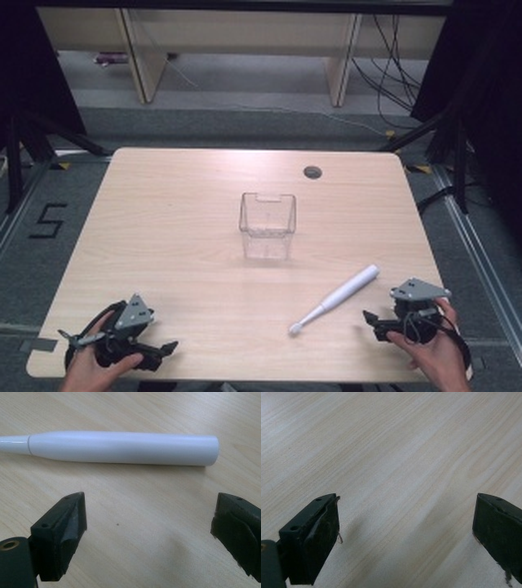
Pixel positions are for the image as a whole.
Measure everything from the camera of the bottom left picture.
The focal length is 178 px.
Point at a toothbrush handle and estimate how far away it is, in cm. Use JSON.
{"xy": [124, 448], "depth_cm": 13.9}
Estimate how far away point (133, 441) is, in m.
0.14
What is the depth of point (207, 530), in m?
0.14
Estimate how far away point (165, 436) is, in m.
0.14
